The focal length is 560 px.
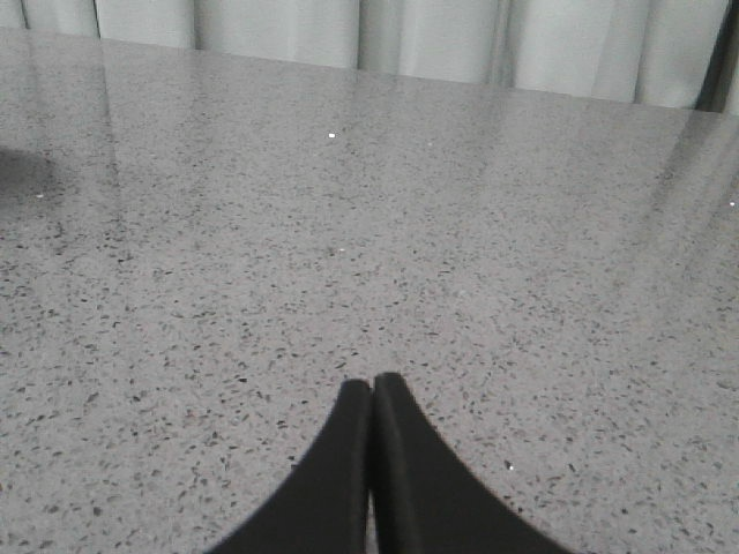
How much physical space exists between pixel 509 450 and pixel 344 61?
49.7 cm

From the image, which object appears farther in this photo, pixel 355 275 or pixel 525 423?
pixel 355 275

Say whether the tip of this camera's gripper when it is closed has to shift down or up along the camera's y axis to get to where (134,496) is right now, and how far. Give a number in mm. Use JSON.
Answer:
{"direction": "down", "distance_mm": 32}

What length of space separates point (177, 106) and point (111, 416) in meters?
0.312

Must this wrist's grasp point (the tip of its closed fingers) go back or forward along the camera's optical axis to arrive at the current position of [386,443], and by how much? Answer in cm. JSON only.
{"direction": "back", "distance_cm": 3.0}

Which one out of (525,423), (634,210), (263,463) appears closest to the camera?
(263,463)

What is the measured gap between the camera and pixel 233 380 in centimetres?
19.7

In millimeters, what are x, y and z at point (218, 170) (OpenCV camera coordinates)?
(-94, -57, 343)

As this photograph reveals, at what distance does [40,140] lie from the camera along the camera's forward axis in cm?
35.1

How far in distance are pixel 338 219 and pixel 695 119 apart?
1.446 ft

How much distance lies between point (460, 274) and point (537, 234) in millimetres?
69

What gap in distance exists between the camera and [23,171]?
314 mm

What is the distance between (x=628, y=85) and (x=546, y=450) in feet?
1.717

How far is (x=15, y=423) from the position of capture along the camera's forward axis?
0.567ft

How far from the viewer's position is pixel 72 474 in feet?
0.526

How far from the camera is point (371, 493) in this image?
0.090m

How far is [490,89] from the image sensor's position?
22.80 inches

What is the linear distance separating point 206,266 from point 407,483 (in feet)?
0.650

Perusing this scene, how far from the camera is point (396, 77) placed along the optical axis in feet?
1.902

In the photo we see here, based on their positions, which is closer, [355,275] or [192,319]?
[192,319]

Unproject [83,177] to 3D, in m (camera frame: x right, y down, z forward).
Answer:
(-0.160, -0.049, 0.315)

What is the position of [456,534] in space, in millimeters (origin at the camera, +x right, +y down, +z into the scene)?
(9, 30, 63)

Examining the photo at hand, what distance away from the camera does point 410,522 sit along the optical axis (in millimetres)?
66

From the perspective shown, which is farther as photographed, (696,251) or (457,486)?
(696,251)

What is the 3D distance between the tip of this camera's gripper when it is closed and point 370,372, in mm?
90

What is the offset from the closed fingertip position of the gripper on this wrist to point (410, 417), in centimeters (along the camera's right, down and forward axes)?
(0.5, -0.7, -2.3)

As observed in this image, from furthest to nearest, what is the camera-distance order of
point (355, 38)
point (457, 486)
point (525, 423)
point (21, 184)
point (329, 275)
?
point (355, 38) > point (21, 184) > point (329, 275) > point (525, 423) > point (457, 486)
